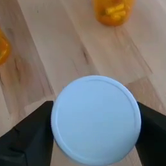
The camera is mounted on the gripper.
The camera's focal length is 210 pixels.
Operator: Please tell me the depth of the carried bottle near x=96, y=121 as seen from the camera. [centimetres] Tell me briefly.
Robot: The distance from the camera to the carried bottle near x=96, y=121 is 8.0 cm.
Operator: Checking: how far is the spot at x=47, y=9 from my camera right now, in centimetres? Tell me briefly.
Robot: In camera coordinates, the spot at x=47, y=9 has a depth of 21.8 cm.
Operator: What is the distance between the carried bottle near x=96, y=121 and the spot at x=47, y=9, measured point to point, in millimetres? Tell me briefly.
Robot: The Euclidean distance from the carried bottle near x=96, y=121 to the spot at x=47, y=9 measures 172 mm.
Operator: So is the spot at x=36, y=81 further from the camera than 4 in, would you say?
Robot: Yes.
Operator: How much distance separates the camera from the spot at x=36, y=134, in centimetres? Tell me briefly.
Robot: The distance from the camera to the spot at x=36, y=134 is 7.1 cm.
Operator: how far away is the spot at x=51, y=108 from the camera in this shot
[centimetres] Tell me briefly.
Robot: From the lens, the spot at x=51, y=108 is about 9.5 cm away.
